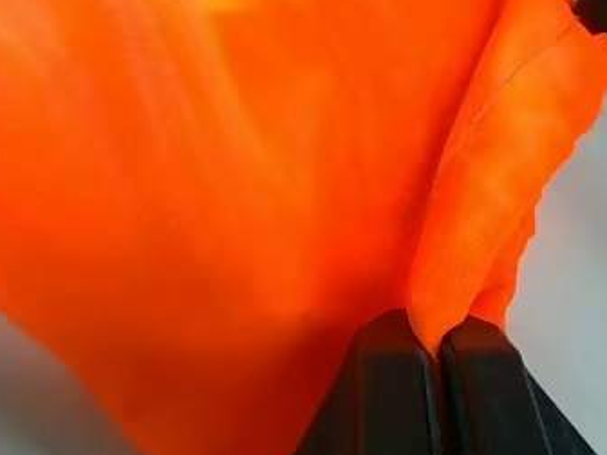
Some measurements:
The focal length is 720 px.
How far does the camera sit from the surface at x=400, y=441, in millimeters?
64 millimeters.
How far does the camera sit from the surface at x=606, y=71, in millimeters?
120 millimeters.
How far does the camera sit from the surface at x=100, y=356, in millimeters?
106 millimeters.
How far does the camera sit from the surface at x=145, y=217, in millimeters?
109 millimeters.
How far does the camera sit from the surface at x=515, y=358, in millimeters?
73 millimeters.
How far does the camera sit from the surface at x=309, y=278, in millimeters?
104 millimeters.
